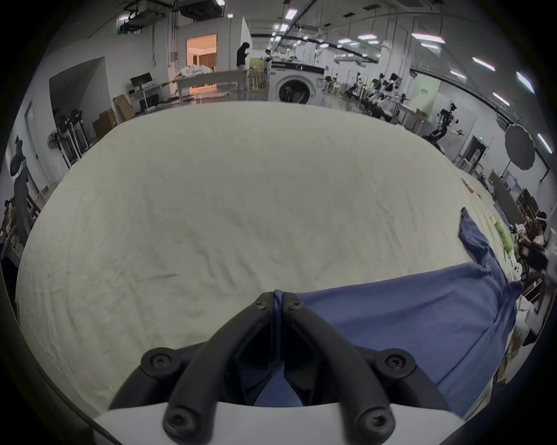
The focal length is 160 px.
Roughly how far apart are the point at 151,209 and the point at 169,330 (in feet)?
0.524

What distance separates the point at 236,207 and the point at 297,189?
89mm

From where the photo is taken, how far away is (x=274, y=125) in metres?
0.397

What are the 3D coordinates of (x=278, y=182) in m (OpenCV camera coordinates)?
(0.000, -0.060, 0.236)

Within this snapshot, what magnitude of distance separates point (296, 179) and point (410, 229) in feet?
0.659

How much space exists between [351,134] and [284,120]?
0.211m

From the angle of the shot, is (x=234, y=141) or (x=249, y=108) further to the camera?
(x=249, y=108)

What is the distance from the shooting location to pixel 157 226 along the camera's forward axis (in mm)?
167

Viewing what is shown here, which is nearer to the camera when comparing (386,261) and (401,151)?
(386,261)

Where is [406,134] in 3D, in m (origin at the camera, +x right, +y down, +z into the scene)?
(0.711, -0.495, 0.651)

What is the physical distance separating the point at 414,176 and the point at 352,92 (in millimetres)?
8841

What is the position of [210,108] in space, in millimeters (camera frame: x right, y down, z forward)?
(-276, -463, 521)

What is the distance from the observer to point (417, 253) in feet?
0.596

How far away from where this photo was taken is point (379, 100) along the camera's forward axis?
323.6cm

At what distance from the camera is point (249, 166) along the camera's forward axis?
256 mm

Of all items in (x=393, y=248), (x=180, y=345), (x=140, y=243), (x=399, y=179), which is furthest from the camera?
(x=399, y=179)

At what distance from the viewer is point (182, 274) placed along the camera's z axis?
14.0 centimetres

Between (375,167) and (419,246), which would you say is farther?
(375,167)

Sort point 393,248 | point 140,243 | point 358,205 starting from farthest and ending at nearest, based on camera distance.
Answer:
point 358,205 > point 393,248 > point 140,243

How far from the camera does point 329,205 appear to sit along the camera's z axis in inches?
8.52

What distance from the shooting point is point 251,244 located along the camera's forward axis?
17.1cm

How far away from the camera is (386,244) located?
0.613 feet

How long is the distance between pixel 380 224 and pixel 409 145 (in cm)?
63.6
